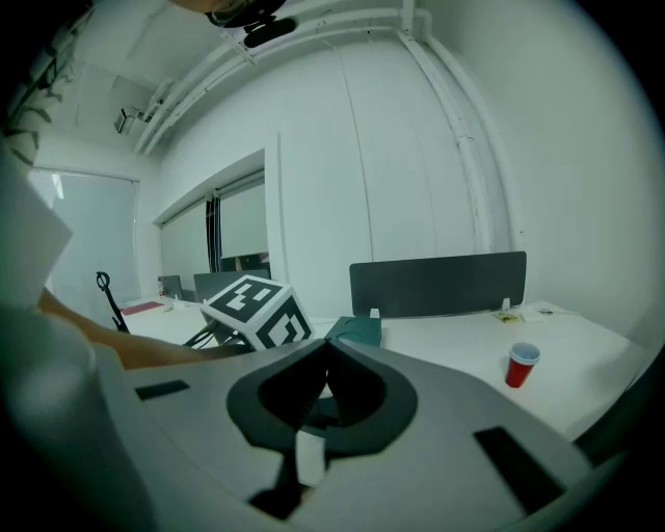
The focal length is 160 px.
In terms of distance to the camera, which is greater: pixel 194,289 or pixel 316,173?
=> pixel 194,289
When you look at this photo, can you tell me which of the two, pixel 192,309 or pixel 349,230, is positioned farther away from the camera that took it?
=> pixel 192,309
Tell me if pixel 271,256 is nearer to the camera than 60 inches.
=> yes
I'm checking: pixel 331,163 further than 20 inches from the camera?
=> yes
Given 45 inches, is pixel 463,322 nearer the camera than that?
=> yes
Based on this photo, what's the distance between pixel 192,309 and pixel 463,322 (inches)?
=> 63.7
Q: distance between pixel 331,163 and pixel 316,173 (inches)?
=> 3.8
